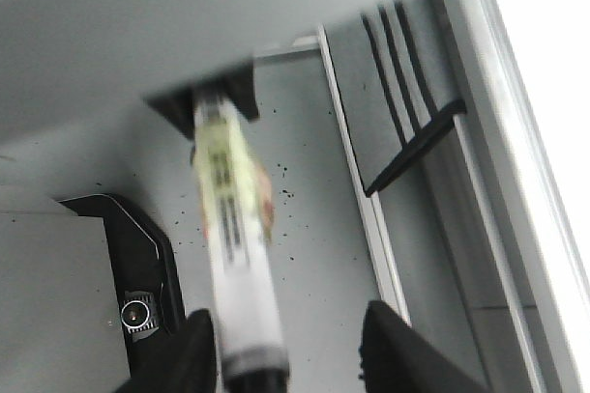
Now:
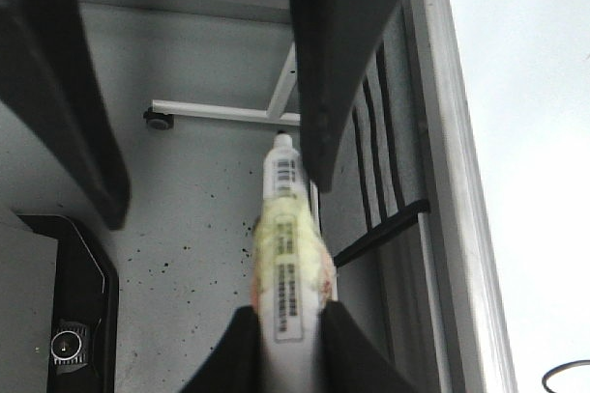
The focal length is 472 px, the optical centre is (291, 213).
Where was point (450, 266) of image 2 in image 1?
[497, 168]
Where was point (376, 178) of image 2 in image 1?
[401, 87]
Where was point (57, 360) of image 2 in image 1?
[130, 329]
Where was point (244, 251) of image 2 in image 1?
[285, 192]
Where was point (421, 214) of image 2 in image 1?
[456, 116]
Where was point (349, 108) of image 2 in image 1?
moved
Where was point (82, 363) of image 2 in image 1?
[154, 327]
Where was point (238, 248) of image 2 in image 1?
[278, 190]
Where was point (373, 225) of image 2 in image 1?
[407, 140]
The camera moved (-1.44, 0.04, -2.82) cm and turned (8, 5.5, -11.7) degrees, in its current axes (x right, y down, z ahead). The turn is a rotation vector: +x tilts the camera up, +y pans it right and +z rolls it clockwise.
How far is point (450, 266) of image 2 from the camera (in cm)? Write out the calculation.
In image 1: (497, 168)
Lens distortion: small
Corrected for the turn = (497, 168) rotated by (-8, -5.5, 11.7) degrees = (444, 271)
Shift in x = 444 - 450 = -6 px, too small to triangulate
Depth ≈ 33.6 cm
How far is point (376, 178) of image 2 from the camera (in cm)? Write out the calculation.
In image 1: (401, 87)
Lens distortion: small
Corrected for the turn = (401, 87) rotated by (-8, -5.5, 11.7) degrees = (368, 176)
Shift in x = 368 - 376 = -8 px, too small to triangulate
Depth ≈ 51.5 cm
